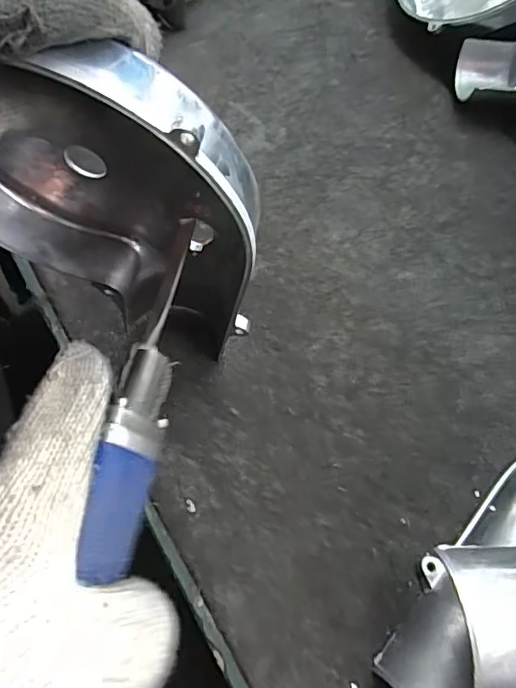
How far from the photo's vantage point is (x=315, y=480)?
29.4 centimetres

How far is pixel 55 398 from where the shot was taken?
17.1cm

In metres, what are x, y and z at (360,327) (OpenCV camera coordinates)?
(0.065, -0.013, 0.331)

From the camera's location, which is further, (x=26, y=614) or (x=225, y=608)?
(x=225, y=608)

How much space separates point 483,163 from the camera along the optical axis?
0.39m

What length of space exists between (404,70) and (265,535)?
39.3 centimetres

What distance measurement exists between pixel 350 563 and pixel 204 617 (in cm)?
7.6

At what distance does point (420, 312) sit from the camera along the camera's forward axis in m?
0.34

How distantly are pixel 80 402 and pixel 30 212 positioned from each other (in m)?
0.13

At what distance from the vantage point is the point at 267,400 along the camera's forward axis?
30.9 cm

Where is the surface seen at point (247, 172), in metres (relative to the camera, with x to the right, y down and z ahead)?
(-0.004, -0.065, 0.184)

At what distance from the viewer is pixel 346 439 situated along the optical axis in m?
0.30

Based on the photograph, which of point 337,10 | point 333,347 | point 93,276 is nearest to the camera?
point 93,276

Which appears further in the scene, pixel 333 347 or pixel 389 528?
pixel 333 347

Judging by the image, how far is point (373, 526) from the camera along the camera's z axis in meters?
0.29

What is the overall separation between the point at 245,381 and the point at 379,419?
0.264 ft

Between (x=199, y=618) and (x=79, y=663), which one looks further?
(x=199, y=618)

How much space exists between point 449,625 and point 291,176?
286 mm

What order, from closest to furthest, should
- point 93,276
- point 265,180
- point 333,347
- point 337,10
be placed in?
point 93,276 → point 333,347 → point 265,180 → point 337,10

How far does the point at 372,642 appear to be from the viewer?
269mm

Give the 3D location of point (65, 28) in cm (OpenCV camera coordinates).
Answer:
(-5.4, -8.8, 13.0)

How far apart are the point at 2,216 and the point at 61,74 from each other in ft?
0.44

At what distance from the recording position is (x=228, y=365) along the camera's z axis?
12.48 inches
